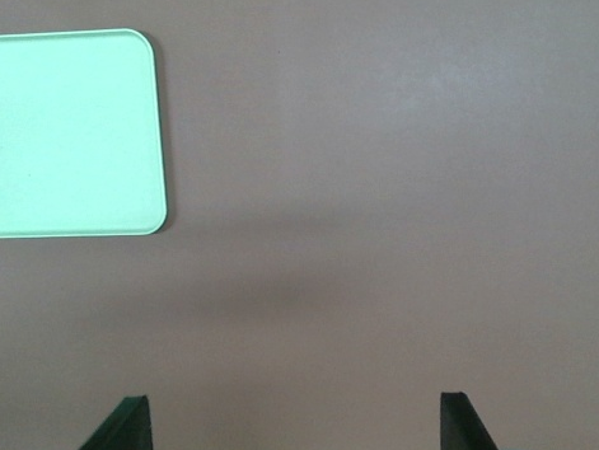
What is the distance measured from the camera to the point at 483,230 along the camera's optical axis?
62.9 cm

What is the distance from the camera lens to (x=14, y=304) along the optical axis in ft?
2.379

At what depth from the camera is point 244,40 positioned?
627 millimetres

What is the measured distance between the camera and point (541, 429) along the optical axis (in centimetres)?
66.4

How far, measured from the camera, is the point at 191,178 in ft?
2.180

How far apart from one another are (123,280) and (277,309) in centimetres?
21.9

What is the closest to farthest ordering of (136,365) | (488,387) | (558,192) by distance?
(558,192)
(488,387)
(136,365)

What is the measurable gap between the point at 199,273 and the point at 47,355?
262 mm

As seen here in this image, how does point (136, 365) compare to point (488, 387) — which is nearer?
point (488, 387)

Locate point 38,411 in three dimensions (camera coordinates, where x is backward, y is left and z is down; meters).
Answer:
(-0.750, 0.386, 0.276)

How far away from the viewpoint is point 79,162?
2.213 ft

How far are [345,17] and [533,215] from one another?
348mm

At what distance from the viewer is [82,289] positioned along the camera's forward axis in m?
0.709

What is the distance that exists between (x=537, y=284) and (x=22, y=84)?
729 mm

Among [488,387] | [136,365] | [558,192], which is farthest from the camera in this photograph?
[136,365]

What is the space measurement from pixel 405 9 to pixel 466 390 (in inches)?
20.11

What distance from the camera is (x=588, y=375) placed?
25.33 inches

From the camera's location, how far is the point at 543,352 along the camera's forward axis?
0.646 m

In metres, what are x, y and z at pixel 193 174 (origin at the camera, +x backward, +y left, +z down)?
(-0.663, 0.139, -0.067)

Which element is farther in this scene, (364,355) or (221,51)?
(364,355)

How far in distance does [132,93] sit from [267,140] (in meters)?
0.186

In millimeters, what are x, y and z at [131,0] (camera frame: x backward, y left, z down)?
(-636, 214, -287)
